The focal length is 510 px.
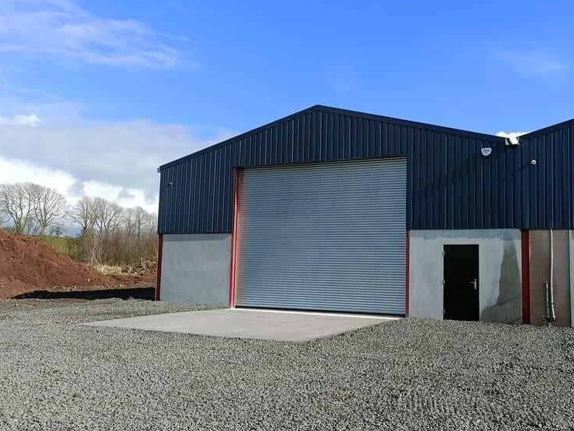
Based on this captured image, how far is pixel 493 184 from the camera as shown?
13840mm

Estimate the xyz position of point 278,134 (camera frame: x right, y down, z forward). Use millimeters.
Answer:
(-272, -2717, 17201)

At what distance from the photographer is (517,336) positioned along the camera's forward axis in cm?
1096

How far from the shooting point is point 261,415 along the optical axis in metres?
5.23

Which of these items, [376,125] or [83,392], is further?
[376,125]

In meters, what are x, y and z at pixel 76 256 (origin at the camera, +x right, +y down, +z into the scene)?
(-15.76, 3.11, 39.09)

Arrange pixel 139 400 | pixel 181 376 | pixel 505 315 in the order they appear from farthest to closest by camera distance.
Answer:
pixel 505 315 > pixel 181 376 > pixel 139 400

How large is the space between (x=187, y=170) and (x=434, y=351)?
12482 millimetres

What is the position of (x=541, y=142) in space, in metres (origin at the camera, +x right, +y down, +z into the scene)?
(6.80, -1.96, 13.40)

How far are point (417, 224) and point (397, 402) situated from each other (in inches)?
380

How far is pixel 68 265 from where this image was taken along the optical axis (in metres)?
29.2

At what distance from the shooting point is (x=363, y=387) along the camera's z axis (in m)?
6.42

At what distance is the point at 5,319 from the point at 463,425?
12.7 metres

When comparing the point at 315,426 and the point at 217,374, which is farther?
the point at 217,374

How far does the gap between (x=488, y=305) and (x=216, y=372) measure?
900 centimetres

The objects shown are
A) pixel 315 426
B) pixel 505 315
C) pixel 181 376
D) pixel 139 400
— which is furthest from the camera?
pixel 505 315

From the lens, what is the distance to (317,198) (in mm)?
16648

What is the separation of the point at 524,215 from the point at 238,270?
923cm

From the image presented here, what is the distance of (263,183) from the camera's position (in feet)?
57.8

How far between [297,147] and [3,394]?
12.1m

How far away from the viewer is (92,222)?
49.2 metres

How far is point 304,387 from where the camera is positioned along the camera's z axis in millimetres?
6429

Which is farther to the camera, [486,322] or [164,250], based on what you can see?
[164,250]
